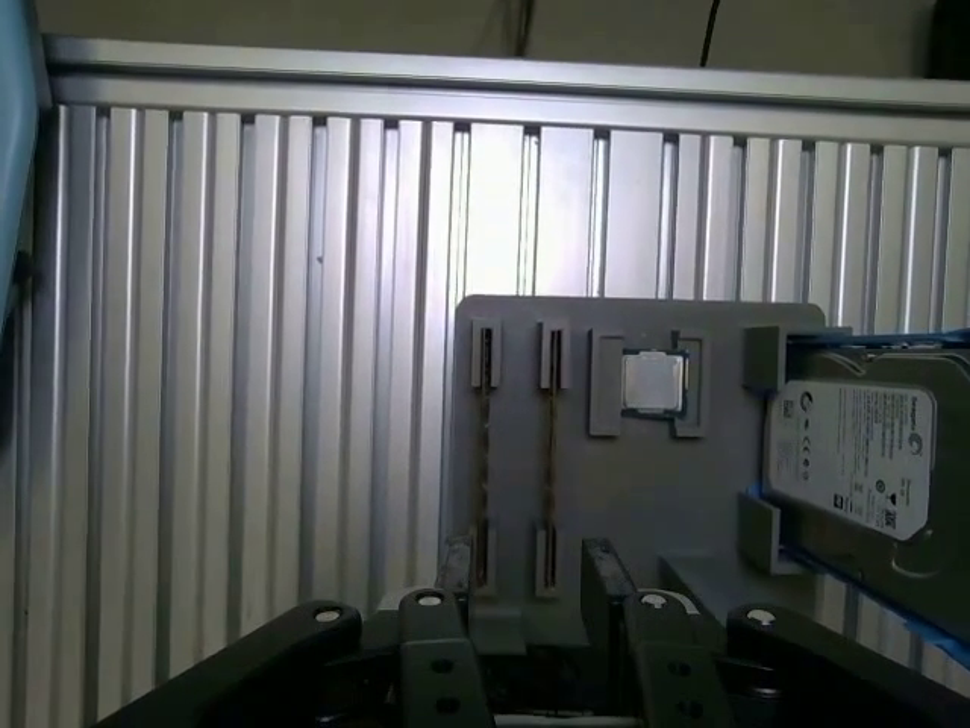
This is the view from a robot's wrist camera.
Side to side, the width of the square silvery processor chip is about 3.3 cm.
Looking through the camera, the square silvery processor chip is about 32.2 cm away.
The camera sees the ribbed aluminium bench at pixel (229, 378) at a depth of 33.2 cm.
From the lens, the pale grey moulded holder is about 33.2 cm away.
